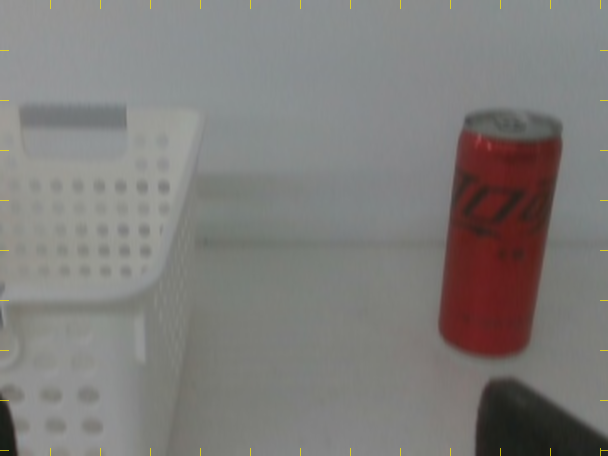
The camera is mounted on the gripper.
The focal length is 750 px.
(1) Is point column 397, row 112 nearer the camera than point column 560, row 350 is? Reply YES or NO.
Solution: NO
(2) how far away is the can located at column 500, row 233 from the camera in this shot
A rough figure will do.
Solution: The distance between the lens and the can located at column 500, row 233 is 436 mm.
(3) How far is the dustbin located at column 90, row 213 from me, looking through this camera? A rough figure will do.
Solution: Looking through the camera, the dustbin located at column 90, row 213 is about 529 mm away.
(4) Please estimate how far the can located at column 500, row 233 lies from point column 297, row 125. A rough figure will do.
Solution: Going straight from the can located at column 500, row 233 to point column 297, row 125 covers 223 mm.
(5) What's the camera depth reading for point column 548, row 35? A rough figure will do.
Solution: The camera depth at point column 548, row 35 is 590 mm.
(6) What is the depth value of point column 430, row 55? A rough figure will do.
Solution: Point column 430, row 55 lies at roughly 591 mm from the camera.
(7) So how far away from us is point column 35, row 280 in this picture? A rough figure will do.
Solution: Relative to the camera, point column 35, row 280 sits at a depth of 546 mm.
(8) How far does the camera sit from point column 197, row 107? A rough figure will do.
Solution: Relative to the camera, point column 197, row 107 sits at a depth of 594 mm.
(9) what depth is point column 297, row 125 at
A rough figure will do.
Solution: The distance between the lens and point column 297, row 125 is 607 mm.
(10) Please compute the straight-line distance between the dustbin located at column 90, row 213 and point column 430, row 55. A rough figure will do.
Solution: The distance separating the dustbin located at column 90, row 213 and point column 430, row 55 is roughly 282 mm.
